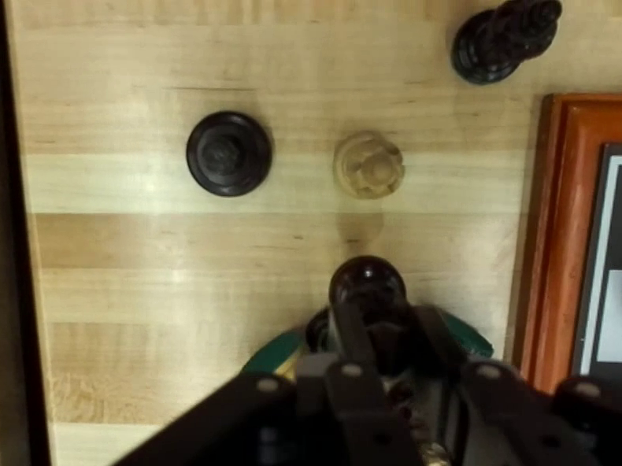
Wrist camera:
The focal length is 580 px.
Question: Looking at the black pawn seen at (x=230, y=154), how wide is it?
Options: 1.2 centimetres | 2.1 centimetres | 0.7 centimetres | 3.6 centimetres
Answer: 3.6 centimetres

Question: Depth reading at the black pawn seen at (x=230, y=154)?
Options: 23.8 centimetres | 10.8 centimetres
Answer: 23.8 centimetres

